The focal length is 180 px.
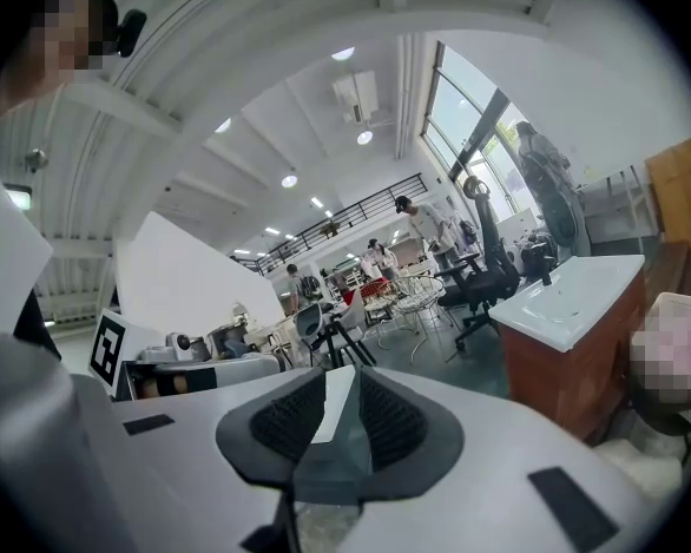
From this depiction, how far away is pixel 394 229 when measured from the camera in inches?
261.72

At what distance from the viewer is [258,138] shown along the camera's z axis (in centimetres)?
427.4

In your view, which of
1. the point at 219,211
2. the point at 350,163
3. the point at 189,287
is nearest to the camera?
the point at 189,287

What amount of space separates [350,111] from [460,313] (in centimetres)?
609.4

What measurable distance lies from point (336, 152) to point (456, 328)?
665.6cm

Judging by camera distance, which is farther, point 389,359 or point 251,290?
point 251,290

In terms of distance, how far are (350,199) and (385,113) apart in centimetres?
353.9

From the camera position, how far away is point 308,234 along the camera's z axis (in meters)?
7.26

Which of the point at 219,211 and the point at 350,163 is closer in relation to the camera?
the point at 219,211

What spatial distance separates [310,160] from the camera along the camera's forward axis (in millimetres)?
5627

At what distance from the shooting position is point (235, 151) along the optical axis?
13.925 feet

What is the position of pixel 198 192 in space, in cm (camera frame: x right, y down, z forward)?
(-470.1, -271.5, 446.6)

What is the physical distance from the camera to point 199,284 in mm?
2961

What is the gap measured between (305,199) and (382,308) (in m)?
6.10

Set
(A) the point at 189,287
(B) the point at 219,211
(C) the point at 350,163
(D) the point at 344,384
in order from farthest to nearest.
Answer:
1. (C) the point at 350,163
2. (B) the point at 219,211
3. (A) the point at 189,287
4. (D) the point at 344,384

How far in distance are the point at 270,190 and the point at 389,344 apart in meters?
6.30

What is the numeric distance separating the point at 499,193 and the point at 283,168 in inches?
260.24

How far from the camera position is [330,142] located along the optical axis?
17.398 feet

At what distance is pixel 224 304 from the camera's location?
11.121 ft

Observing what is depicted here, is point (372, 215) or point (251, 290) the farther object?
point (372, 215)

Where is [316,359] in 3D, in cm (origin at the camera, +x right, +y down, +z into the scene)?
(-38.5, 111.1, 226.0)

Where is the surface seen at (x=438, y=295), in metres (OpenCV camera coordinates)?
(0.768, 0.155, 1.392)

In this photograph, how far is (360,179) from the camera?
267.84 inches
